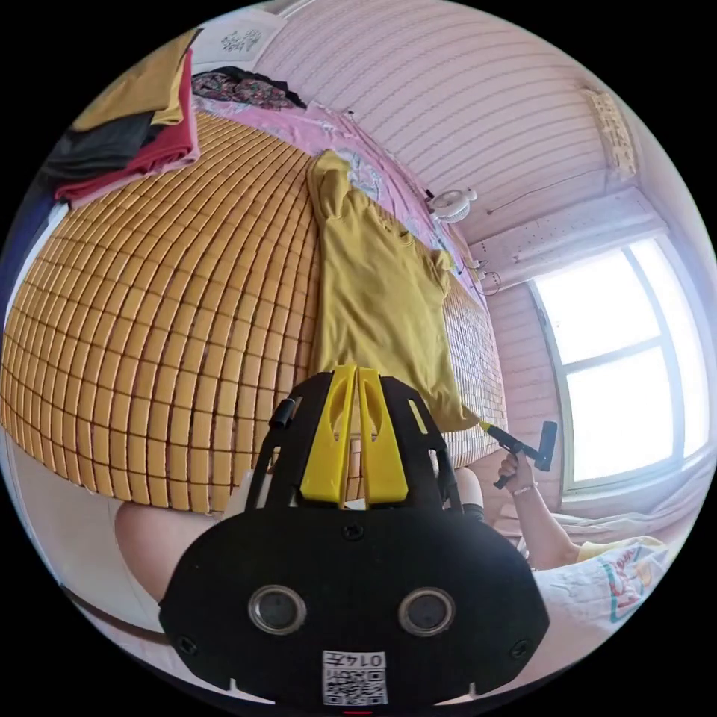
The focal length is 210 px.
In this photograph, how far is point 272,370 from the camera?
0.306 meters

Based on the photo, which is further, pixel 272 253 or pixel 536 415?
pixel 536 415

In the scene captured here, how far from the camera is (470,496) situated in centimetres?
55.5

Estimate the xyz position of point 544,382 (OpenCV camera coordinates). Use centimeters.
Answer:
(171.9, 14.1, 153.4)

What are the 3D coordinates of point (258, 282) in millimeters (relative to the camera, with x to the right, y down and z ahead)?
(-173, -141, 313)

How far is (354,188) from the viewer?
1.982 ft

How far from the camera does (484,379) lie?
1.016 meters

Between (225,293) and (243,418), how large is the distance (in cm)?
19.0

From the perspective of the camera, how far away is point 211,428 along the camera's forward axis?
0.738 ft

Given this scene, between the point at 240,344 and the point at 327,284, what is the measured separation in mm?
214

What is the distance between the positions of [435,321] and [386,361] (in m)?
0.376

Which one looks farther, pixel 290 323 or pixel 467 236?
pixel 467 236

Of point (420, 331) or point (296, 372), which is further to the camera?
point (420, 331)

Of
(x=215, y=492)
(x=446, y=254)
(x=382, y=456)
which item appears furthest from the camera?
(x=446, y=254)

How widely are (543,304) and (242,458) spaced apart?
2.787 meters

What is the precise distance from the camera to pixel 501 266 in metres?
1.858

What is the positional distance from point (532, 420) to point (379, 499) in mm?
2192

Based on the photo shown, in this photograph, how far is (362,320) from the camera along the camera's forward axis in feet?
1.485

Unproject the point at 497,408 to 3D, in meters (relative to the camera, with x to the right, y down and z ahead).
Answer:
(0.813, 0.247, 1.105)

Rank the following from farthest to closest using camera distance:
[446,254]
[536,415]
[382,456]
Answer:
[536,415], [446,254], [382,456]

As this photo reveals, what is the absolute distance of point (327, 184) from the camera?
18.13 inches

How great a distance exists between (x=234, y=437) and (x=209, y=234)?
1.100 ft

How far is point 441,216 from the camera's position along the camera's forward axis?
115.7 cm
